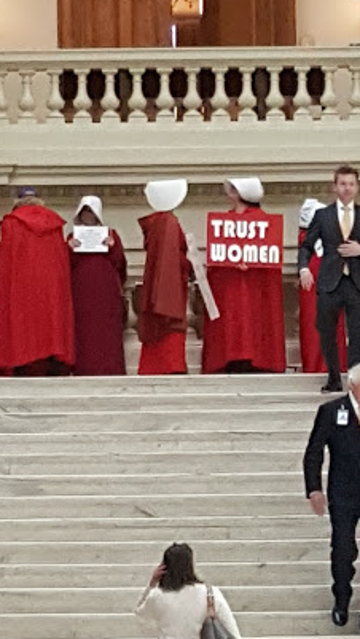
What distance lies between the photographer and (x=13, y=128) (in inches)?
857

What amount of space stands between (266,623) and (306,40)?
12221 mm

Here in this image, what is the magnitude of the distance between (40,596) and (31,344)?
4.89 metres

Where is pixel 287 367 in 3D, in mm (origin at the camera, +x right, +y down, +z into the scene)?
(862, 383, 20374)

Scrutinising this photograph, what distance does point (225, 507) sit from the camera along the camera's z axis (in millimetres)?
14828

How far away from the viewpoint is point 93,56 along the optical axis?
2202 centimetres

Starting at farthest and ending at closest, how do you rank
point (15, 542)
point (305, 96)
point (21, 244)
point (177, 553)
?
point (305, 96) > point (21, 244) > point (15, 542) > point (177, 553)

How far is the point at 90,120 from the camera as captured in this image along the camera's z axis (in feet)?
71.7

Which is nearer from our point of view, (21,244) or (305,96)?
(21,244)

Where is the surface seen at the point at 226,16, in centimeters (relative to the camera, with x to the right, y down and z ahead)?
(52, -336, 2826)

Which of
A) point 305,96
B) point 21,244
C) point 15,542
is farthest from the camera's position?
point 305,96

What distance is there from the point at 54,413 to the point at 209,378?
1.17 meters

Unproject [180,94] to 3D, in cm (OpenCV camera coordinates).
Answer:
(1, -202, 2294)

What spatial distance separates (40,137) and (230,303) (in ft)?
12.0

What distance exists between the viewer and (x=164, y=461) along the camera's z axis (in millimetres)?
15409

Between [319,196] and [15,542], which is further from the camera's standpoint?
[319,196]

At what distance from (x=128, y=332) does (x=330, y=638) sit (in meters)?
6.93

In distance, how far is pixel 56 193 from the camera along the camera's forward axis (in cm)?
2179

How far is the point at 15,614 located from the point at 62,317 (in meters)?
5.12

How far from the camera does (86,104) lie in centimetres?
2194

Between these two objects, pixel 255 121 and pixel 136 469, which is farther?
pixel 255 121

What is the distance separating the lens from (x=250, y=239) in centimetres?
1855

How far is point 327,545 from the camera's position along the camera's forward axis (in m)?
14.4
